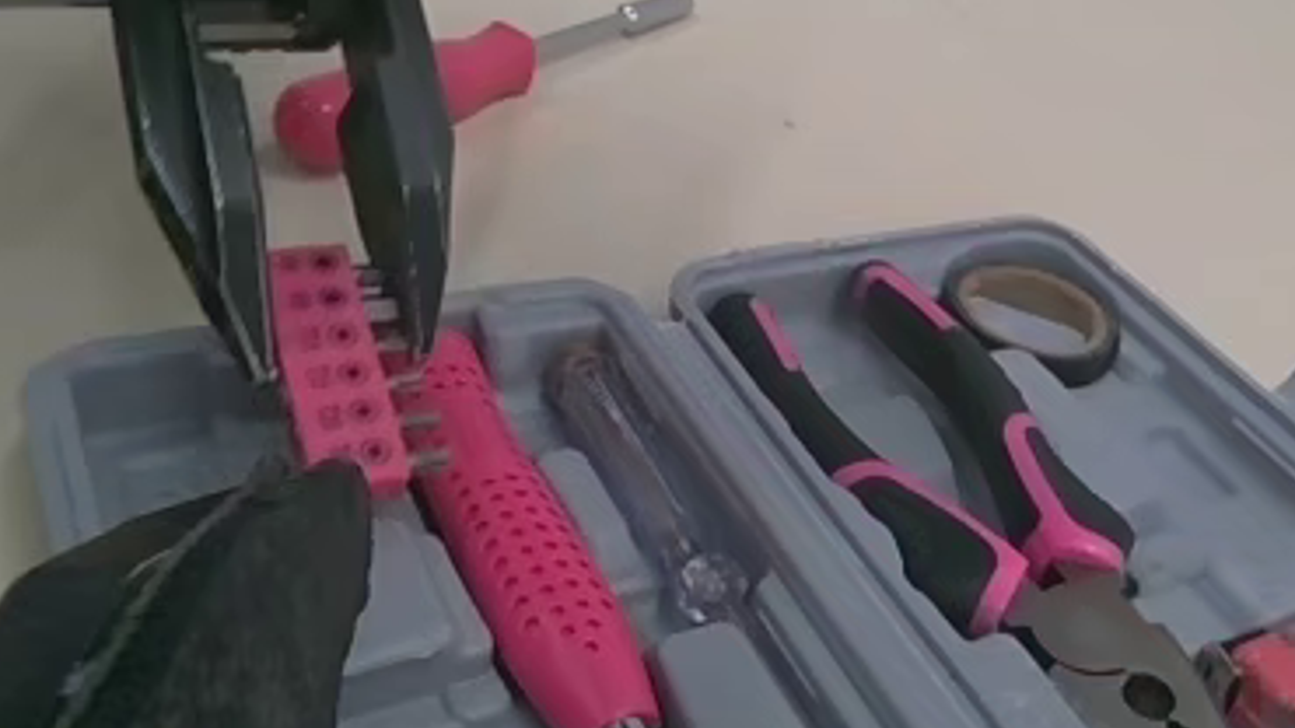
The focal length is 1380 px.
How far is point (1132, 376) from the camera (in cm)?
31.9
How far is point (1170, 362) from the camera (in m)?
0.317
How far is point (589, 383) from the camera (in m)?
0.274
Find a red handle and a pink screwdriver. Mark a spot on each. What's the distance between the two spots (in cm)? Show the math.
Red handle: pixel (558, 624), depth ≈ 21.9 cm
Pink screwdriver: pixel (488, 64), depth ≈ 38.1 cm
Gap across the image ≈ 13.1 cm
Depth gap = 38.1 - 21.9 = 16.2 cm
Straight-line distance = √(gap across the image² + depth gap²) = √(13.1² + 16.2²) = 20.8 cm
